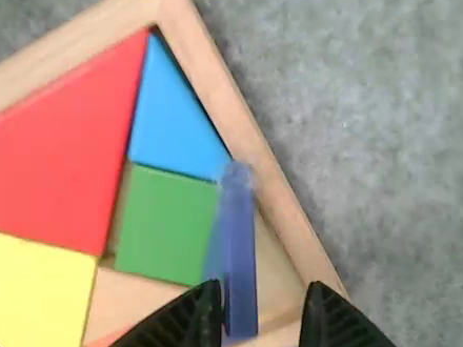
### As seen in the frame, should the blue triangle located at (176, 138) be carried up or down to reach the green square?
Down.

### Based on the photo, is the green square too wide to grip with fingers that open to 5 cm? Write 1 for yes and 0 for no.
0

